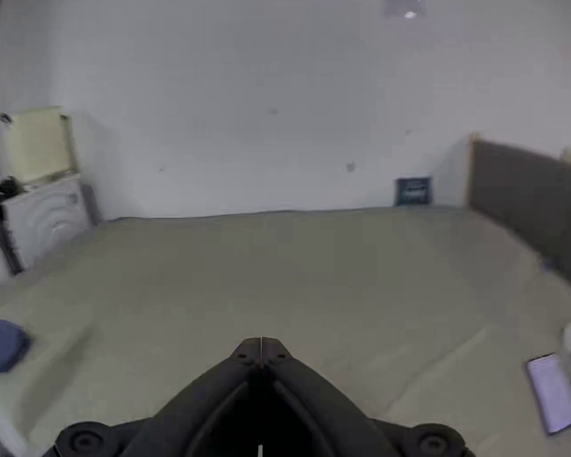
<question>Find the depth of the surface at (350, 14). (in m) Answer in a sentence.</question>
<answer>The z-distance from the camera to the surface at (350, 14) is 0.839 m.</answer>
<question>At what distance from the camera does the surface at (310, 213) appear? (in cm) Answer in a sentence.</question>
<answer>In this image, the depth of the surface at (310, 213) is roughly 113.4 cm.</answer>
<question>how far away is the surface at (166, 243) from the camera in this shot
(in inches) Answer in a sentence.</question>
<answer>The distance between the lens and the surface at (166, 243) is 36.4 in.</answer>
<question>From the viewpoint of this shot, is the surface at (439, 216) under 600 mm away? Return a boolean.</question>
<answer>False</answer>
